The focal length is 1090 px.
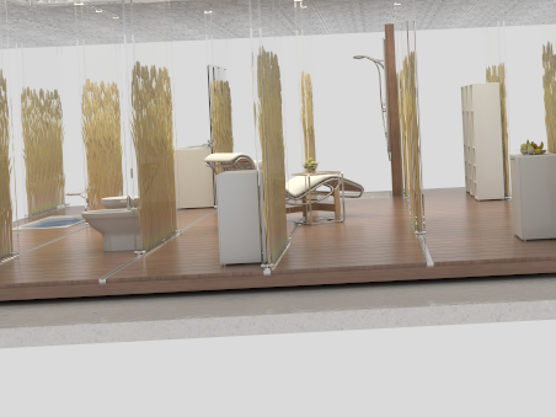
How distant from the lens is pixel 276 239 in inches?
347

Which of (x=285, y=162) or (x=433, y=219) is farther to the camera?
(x=433, y=219)

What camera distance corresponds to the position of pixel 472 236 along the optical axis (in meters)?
9.80

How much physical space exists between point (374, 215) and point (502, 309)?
506cm

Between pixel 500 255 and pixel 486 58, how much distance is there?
686 cm

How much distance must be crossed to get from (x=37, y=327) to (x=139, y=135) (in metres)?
2.64

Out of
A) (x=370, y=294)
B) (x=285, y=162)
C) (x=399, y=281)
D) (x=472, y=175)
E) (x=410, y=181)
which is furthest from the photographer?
(x=472, y=175)

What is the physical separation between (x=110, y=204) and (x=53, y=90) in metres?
5.40

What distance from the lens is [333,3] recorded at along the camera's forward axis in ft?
51.6

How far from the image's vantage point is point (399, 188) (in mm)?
15216

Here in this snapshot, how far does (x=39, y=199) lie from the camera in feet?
50.1

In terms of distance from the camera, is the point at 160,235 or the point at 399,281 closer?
the point at 399,281

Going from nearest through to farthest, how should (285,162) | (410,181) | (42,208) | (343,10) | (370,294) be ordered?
(370,294), (285,162), (410,181), (42,208), (343,10)

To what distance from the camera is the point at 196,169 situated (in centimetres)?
1478

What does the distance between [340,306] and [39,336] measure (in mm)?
2020

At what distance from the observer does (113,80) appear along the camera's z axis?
14.3 m

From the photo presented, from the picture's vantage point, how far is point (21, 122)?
48.6 ft

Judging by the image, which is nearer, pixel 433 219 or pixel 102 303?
pixel 102 303

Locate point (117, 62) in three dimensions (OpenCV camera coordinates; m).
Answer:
(-2.09, -1.92, 14.51)

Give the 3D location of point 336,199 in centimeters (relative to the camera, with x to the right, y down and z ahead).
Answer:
(65, -10, 1218)

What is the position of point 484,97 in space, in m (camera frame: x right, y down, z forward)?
(2.56, -1.37, 13.36)

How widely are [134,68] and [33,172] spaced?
5.70 meters

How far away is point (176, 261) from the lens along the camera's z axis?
30.7 ft
